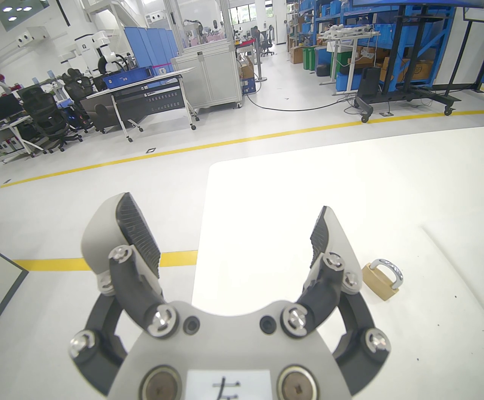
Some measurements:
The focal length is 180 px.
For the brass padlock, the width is 1.9 inches.
